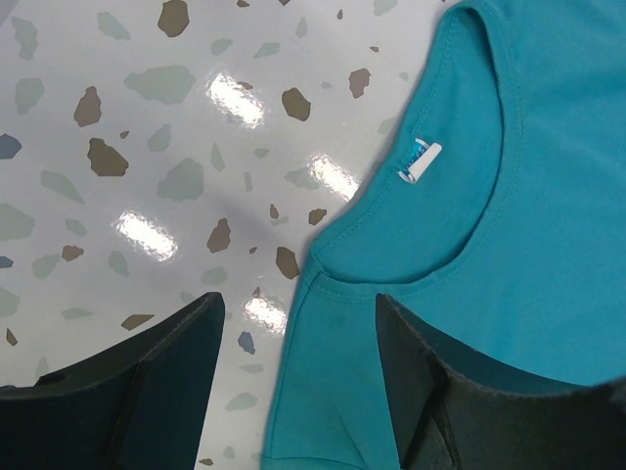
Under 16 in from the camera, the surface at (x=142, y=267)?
yes
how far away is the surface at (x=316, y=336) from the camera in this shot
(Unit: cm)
Estimated at 24.1 cm.
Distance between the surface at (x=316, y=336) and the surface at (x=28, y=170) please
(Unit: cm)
Best guess: 18.3 cm.
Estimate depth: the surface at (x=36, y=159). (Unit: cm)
Around 19.4 cm.
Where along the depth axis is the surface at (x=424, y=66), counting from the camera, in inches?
Roughly 8.8 in from the viewpoint.
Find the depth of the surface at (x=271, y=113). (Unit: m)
Roughly 0.213 m.
